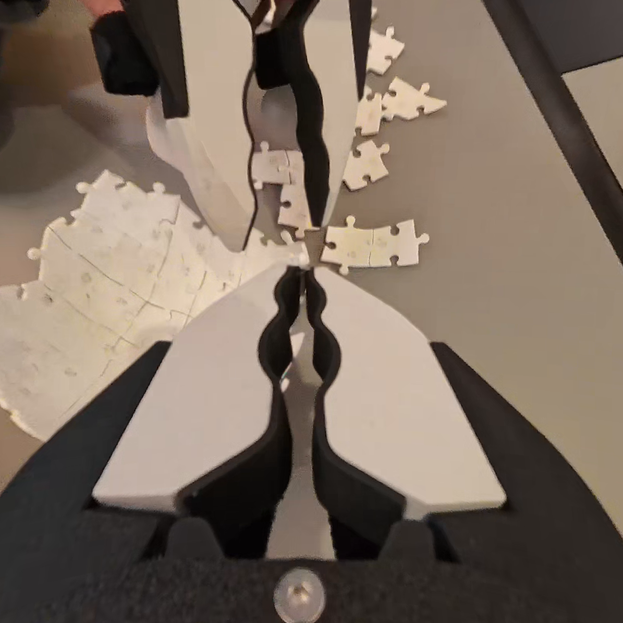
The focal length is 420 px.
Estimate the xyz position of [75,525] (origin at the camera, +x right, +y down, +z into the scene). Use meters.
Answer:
(-0.034, 0.030, 0.059)

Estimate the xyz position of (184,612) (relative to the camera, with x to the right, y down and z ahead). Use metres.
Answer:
(-0.015, 0.034, 0.048)

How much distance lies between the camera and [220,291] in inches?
9.54

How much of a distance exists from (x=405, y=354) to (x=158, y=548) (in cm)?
5.8

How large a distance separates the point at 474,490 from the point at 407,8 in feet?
1.14

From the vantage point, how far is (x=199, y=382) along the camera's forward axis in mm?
83

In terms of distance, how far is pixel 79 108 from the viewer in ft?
0.98

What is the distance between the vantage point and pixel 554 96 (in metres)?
0.28

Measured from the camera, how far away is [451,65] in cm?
29.0

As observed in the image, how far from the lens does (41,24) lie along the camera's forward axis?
319mm

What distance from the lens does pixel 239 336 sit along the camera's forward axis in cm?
9.5

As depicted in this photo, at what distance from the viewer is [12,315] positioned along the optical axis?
0.598ft

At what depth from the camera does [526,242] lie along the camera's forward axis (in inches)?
10.03

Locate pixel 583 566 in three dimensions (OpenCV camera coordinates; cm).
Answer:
(3.6, 3.4, 5.7)
